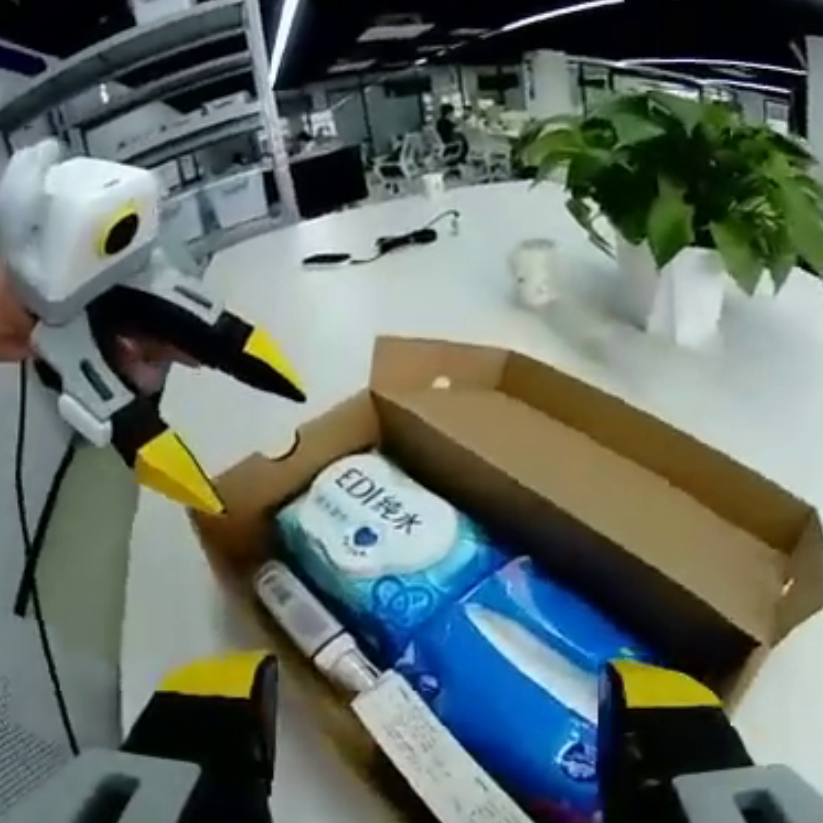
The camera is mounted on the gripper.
Operator: Reading the picture downward from its upper edge, which comes last, the leafy green plant at 674,170 or the soft wipes pack at 391,552?
Robot: the soft wipes pack
Operator: Which horizontal direction in the camera image points from the soft wipes pack at 391,552 toward the leafy green plant at 674,170: left or right?
Robot: right
Operator: If a robot asked for the item further left, in the camera's view, chose wrongly, which did it take, the leafy green plant at 674,170 or the small white bottle at 292,605?
Robot: the leafy green plant
